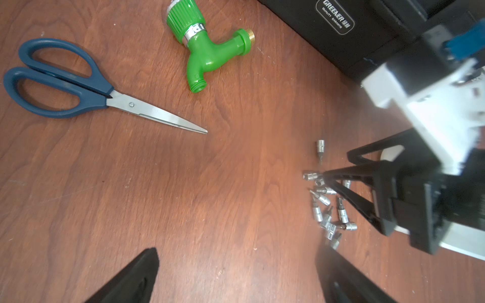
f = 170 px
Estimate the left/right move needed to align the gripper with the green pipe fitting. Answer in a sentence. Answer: The left/right gap between the gripper fingers and the green pipe fitting measures 3.3 cm left.
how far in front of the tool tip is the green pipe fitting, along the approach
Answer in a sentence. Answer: The approach-axis offset between the TCP and the green pipe fitting is 15.5 cm.
